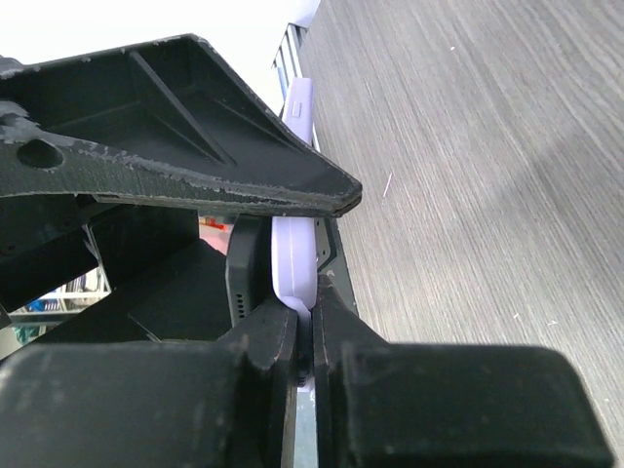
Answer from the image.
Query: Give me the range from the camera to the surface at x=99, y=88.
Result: 4.5 in
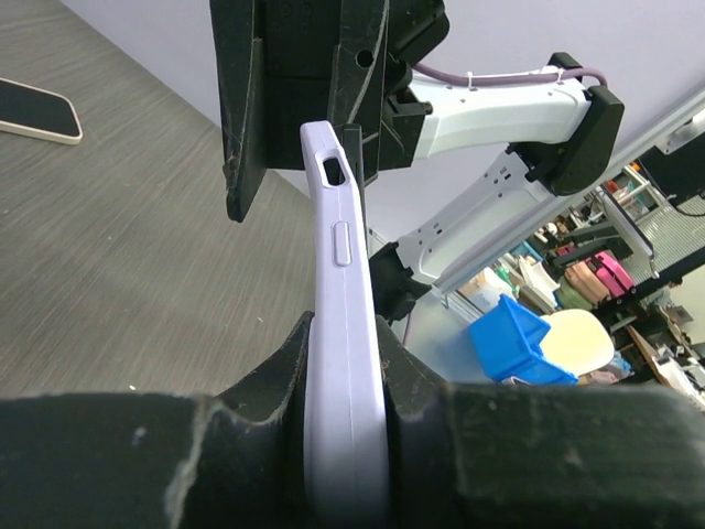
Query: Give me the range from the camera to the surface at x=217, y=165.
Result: 27.2 in
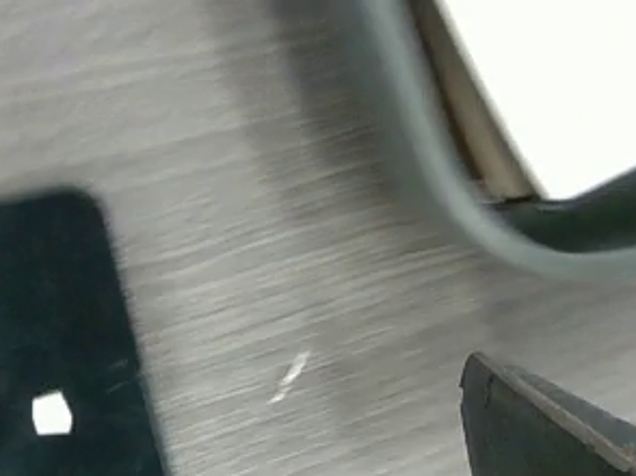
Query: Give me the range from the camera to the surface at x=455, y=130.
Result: 10.9 in
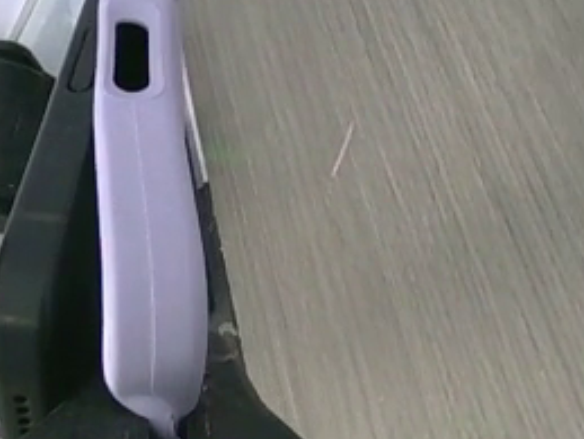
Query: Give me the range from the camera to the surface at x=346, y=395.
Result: 14.1 in
